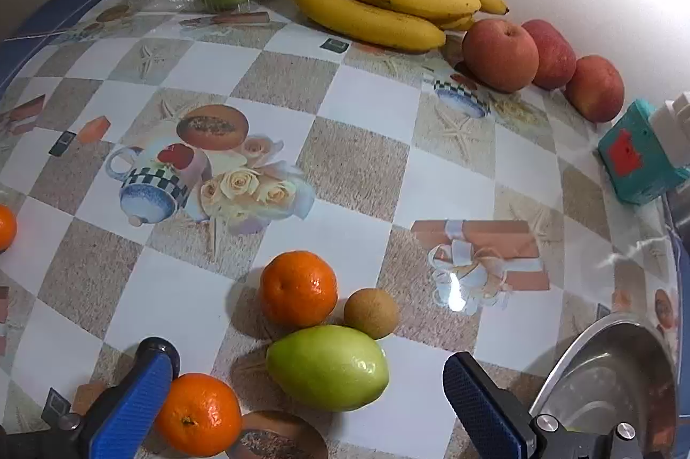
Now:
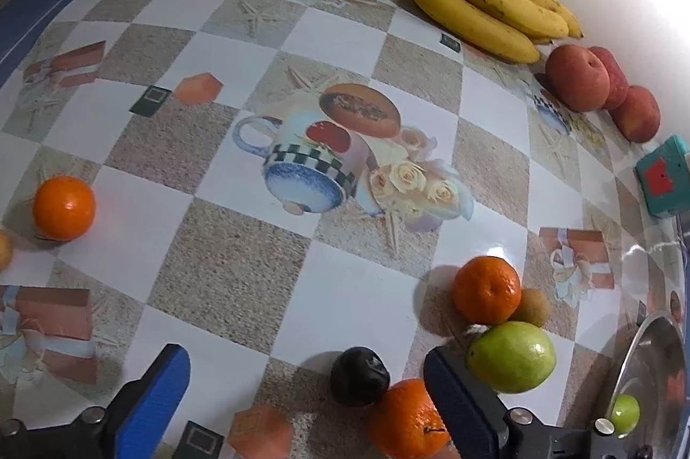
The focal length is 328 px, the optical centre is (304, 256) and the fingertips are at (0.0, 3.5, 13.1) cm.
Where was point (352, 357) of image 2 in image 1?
[143, 345]
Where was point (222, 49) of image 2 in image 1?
[118, 93]
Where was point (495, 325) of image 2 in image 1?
[301, 328]
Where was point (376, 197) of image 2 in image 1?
[204, 205]
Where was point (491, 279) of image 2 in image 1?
[280, 275]
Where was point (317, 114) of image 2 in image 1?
[172, 138]
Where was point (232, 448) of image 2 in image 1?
[76, 414]
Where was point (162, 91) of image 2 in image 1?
[70, 134]
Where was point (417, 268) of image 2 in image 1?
[234, 269]
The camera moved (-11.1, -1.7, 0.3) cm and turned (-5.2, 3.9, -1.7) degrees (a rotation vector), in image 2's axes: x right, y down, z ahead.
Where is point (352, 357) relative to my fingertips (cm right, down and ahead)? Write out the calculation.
Same point in image 1: (143, 345)
Lens distortion: too large to triangulate
Depth ≈ 13.7 cm
Right of the camera ≈ 2.1 cm
Down from the camera ≈ 4.4 cm
From the fingertips = (right, down, depth) - fingertips = (2.1, 4.4, 13.7) - (0.0, 3.5, 13.1) = (2.1, 0.9, 0.6) cm
Between the fingers? maybe
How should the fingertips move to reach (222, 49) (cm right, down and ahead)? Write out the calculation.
Same point in image 1: (118, 93)
Lens distortion: too large to triangulate
Depth ≈ 19.3 cm
Right of the camera ≈ -5.8 cm
Down from the camera ≈ -14.7 cm
From the fingertips = (right, down, depth) - fingertips = (-5.8, -14.7, 19.3) - (0.0, 3.5, 13.1) = (-5.8, -18.2, 6.2) cm
Between the fingers? no
